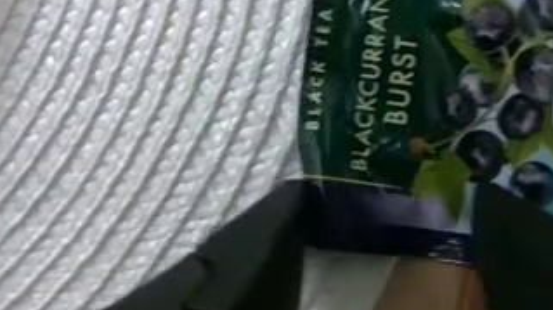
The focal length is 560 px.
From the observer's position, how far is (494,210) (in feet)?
0.30

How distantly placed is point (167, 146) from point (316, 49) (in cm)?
3.3

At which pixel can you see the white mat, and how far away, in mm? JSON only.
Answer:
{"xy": [51, 59], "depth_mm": 113}

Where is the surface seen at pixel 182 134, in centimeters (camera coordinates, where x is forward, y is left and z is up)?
(10.9, 1.7, 0.4)

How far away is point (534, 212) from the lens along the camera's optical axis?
0.285ft

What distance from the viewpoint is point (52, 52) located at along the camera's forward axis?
0.371 ft

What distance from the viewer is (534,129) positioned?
9.5 cm

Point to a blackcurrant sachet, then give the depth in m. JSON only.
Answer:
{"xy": [484, 104], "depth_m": 0.095}

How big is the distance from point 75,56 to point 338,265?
2.52 inches

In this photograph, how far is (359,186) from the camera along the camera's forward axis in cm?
9.9

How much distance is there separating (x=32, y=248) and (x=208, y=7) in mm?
56

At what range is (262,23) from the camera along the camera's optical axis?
0.11 meters

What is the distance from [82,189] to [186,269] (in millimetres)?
46

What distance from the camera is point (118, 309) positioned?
6.5cm

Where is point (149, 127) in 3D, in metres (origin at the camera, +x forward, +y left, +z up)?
(0.110, 0.023, 0.005)

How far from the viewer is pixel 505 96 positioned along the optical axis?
0.10 m
